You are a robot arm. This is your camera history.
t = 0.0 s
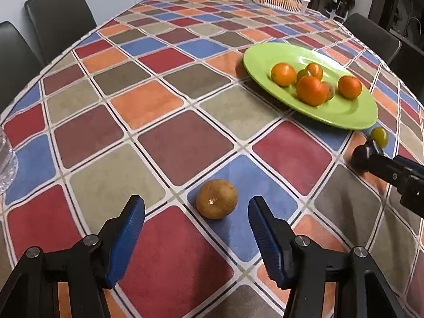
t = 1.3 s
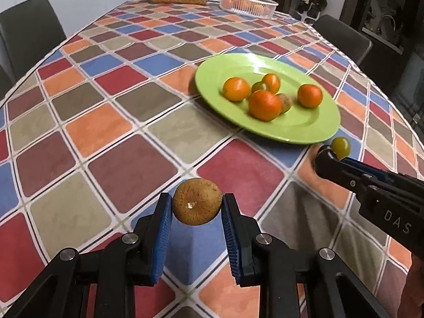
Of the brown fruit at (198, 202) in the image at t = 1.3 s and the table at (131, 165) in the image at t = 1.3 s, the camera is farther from the table.
